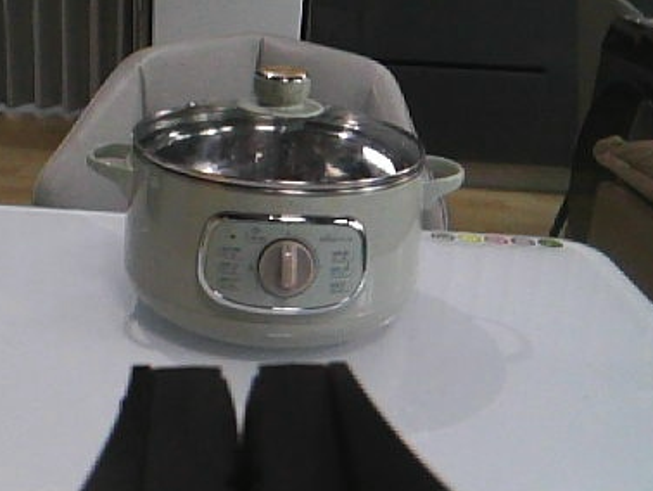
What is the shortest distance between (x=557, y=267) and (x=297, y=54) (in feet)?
1.30

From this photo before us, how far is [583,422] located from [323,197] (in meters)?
0.23

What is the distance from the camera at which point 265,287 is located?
0.59 m

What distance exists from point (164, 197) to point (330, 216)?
12.2 centimetres

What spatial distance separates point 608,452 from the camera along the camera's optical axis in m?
0.59

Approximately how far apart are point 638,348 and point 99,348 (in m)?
0.43

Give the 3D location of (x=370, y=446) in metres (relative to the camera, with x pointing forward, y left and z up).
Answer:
(0.098, -0.005, -0.022)

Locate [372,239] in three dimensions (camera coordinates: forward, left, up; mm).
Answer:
(618, -32, 5)

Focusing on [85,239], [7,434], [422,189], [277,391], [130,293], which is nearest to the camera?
[277,391]

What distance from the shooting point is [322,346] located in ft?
2.20

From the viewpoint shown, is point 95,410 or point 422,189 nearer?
point 95,410

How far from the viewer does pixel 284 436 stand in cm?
10.2

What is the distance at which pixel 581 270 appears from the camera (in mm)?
870

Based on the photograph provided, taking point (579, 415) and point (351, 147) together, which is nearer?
point (579, 415)

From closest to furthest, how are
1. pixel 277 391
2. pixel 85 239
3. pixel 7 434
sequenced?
pixel 277 391, pixel 7 434, pixel 85 239

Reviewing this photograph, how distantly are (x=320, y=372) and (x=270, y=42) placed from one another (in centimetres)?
98.6

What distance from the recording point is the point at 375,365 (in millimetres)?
656

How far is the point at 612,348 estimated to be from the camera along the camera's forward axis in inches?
28.47

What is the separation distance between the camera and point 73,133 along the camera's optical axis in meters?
0.98

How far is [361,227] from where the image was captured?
23.96 inches

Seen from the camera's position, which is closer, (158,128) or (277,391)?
(277,391)

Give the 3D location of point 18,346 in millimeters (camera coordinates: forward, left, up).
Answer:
(623, 230, -76)

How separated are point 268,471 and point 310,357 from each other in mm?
565
